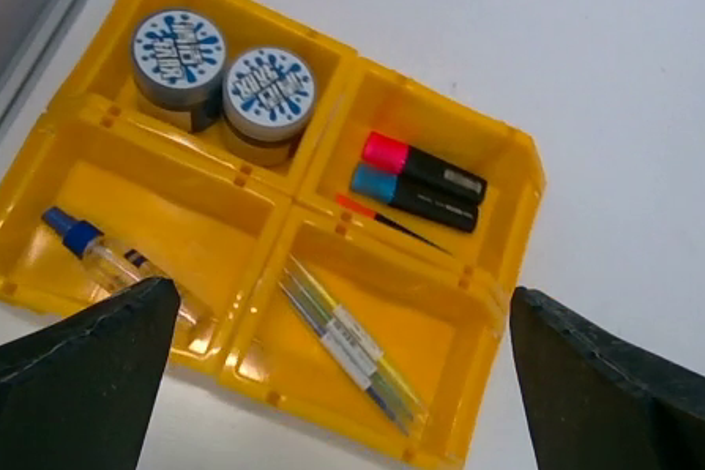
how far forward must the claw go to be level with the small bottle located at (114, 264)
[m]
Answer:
0.152 m
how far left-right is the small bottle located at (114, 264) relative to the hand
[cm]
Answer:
Left 15.7 cm
